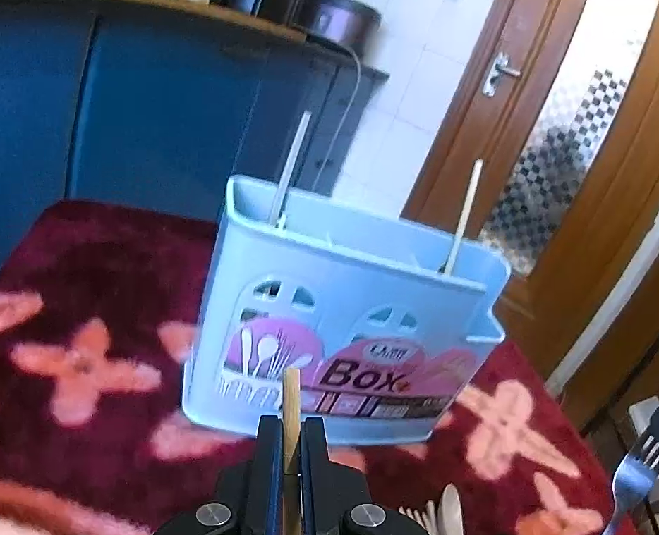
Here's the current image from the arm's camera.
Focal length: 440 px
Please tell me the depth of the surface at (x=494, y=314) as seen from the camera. I'd say 162.7cm.
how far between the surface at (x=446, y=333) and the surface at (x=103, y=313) Straight line: 24.7cm.
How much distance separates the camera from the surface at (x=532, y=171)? 144.1cm or so.
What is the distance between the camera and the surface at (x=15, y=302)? The surface at (x=15, y=302) sits about 26.8cm away.
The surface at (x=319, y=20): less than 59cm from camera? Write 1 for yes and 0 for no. 0
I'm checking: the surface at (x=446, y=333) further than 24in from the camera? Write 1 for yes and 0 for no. 0
